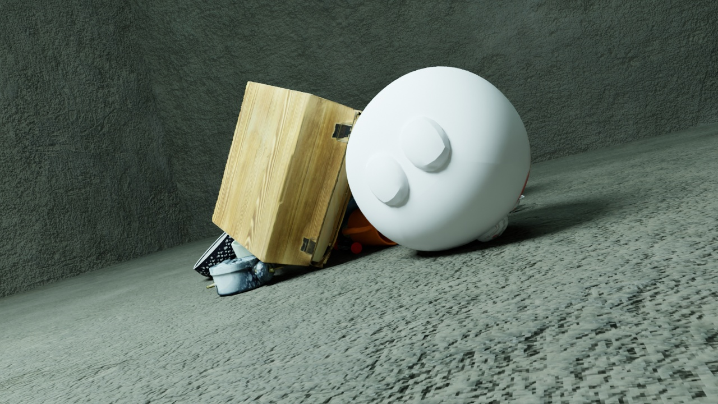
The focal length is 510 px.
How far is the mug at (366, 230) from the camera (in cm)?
96.3
